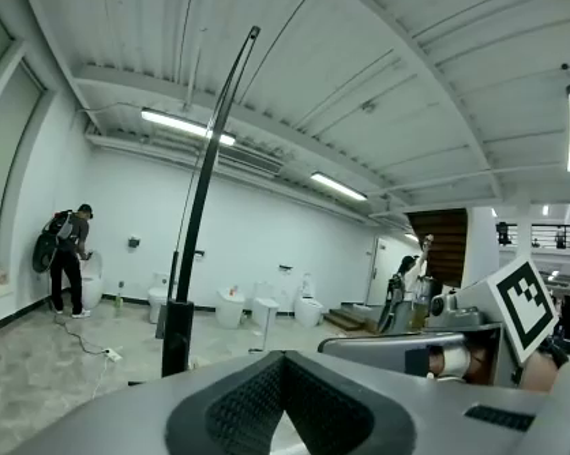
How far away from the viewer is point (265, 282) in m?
3.77

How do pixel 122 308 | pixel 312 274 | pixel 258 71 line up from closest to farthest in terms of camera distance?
pixel 258 71, pixel 122 308, pixel 312 274

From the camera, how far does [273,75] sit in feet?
5.99

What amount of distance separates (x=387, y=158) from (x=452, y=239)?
260.5 cm

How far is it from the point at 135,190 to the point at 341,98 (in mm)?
3411

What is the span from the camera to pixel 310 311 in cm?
393.4

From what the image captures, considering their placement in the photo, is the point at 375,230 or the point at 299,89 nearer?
the point at 299,89

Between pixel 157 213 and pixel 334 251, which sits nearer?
pixel 157 213

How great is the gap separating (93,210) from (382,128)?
451.2 centimetres

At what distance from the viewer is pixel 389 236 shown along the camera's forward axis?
19.405 ft

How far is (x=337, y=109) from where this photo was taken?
7.057 feet

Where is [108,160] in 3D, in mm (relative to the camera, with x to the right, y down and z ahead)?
(-3048, -1265, 2892)

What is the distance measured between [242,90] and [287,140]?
2.693ft

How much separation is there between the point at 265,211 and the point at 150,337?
2.95 metres

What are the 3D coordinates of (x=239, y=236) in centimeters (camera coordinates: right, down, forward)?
(-87.1, 16.2, 386.3)

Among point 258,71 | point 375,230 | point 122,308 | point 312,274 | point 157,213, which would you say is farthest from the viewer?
point 375,230

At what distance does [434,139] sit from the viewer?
7.003 ft

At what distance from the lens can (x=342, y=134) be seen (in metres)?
2.56

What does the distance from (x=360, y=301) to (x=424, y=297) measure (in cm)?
180.4

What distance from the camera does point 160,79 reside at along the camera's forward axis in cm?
187.7

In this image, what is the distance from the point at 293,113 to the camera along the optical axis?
7.755 feet

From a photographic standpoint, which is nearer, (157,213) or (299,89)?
(299,89)

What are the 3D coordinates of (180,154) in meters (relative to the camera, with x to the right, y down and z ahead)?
(-1.659, -1.205, 3.055)
